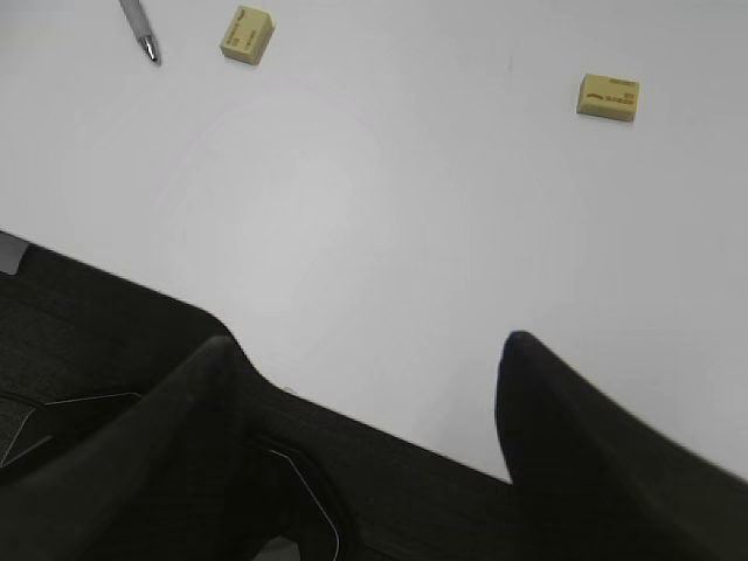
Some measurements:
In the direction the fingers point, how far is the eraser at (611,98) ahead of the jaws? Around 24.3 centimetres forward.
How far to go forward till I'm level with the pen? It's 29.4 centimetres.
What lateral offset do the fingertips have to make up to be aligned with the pen? Maybe 13.8 centimetres left.
Looking through the gripper camera, what's the vertical distance between the gripper's aim line and the eraser at (611,98)? Nudge it 1.9 centimetres up.
How big is the sideways gap from the hand to the eraser at (611,98), and which way? Looks like 14.6 centimetres right.
